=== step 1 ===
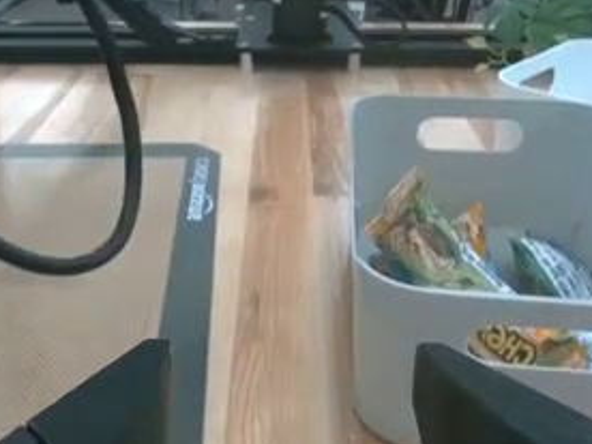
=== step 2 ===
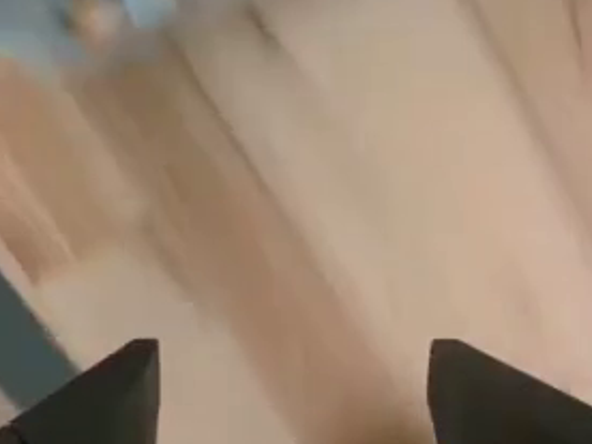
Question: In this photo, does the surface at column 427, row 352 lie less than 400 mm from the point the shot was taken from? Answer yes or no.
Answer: Yes

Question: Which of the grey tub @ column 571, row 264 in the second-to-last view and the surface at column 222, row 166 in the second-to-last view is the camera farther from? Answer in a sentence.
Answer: Between the grey tub @ column 571, row 264 in the second-to-last view and the surface at column 222, row 166 in the second-to-last view, the object deeper in the scene is the surface at column 222, row 166 in the second-to-last view.

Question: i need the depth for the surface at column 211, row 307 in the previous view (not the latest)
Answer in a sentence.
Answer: The camera sees the surface at column 211, row 307 in the previous view (not the latest) at a depth of 360 mm.

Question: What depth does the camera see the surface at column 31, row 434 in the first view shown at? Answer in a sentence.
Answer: The picture puts the surface at column 31, row 434 in the first view shown at a depth of 69 mm.

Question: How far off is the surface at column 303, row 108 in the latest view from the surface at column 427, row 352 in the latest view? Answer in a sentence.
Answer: The surface at column 427, row 352 in the latest view and the surface at column 303, row 108 in the latest view sit about 87 mm from each other.

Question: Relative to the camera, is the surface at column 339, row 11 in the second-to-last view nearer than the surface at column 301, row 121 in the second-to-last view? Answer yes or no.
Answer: No

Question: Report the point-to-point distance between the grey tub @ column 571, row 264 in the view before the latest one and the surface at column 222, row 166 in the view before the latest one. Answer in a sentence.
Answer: From the grey tub @ column 571, row 264 in the view before the latest one to the surface at column 222, row 166 in the view before the latest one it is 249 mm.

